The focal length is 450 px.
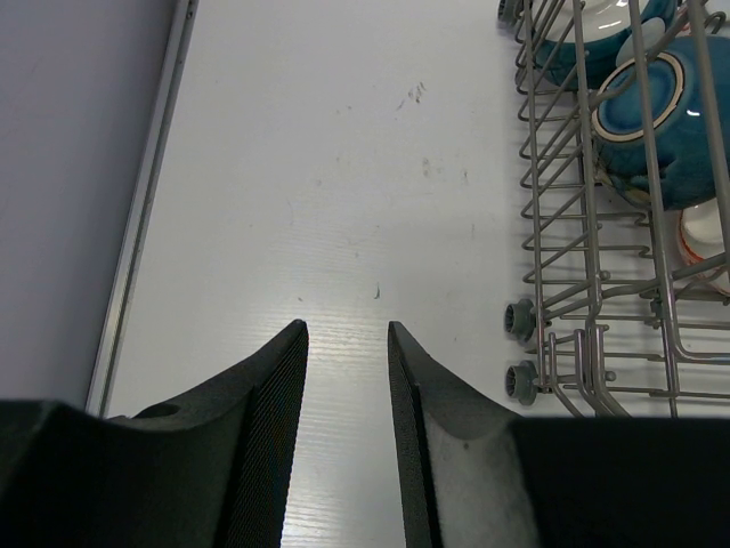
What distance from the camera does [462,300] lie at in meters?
0.401

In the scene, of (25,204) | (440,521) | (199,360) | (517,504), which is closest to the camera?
(517,504)

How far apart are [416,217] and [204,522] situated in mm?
378

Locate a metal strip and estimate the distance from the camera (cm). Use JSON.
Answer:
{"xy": [143, 217], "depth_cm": 44.0}

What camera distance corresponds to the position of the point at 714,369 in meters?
0.377

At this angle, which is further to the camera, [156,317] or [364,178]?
[364,178]

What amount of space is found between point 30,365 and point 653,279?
52.0 centimetres

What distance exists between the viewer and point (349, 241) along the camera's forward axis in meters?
0.418

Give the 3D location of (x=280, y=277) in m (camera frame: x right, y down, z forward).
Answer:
(-0.076, 0.001, 0.409)

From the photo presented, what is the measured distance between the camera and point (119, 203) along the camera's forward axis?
445 mm

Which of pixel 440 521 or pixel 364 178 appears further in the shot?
pixel 364 178

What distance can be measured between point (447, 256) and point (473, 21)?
0.905 ft

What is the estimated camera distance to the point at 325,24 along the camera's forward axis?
488 mm

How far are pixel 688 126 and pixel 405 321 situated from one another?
24.9cm

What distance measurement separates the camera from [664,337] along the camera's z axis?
1.190 feet

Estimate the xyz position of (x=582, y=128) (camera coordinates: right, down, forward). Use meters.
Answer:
(0.134, -0.091, 0.271)

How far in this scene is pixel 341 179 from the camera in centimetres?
43.6

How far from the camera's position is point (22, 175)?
1.073 ft
